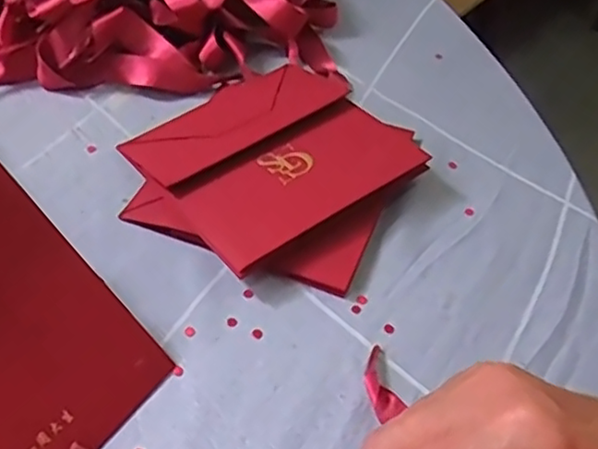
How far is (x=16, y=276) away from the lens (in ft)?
0.93

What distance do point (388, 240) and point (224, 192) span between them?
9.8cm

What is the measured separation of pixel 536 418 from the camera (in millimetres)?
200

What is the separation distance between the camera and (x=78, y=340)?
0.959 feet

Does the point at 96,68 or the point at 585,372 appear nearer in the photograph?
the point at 585,372

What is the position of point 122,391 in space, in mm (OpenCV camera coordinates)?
(-81, 76, 297)

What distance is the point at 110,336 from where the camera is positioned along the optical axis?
0.984 ft

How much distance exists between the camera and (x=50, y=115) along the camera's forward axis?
43.8 cm

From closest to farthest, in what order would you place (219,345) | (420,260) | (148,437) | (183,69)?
1. (148,437)
2. (219,345)
3. (420,260)
4. (183,69)

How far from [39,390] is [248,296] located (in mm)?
116

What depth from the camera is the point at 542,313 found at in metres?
0.35

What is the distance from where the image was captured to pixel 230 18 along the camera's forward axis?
19.49 inches

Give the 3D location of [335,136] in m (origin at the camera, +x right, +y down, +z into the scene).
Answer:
(0.022, -0.055, 0.409)

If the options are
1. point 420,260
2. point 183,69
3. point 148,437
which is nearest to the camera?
point 148,437

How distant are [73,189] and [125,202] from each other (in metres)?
0.03

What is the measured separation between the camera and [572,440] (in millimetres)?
201

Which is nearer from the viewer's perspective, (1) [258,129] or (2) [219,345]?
(2) [219,345]

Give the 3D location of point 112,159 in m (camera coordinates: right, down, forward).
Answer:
(-0.118, -0.041, 0.412)

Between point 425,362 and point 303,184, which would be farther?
point 303,184

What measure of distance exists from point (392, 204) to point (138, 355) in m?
0.18

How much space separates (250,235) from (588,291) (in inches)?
7.32

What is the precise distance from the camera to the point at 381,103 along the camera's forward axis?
0.47 m

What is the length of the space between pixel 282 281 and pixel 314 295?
0.73 inches
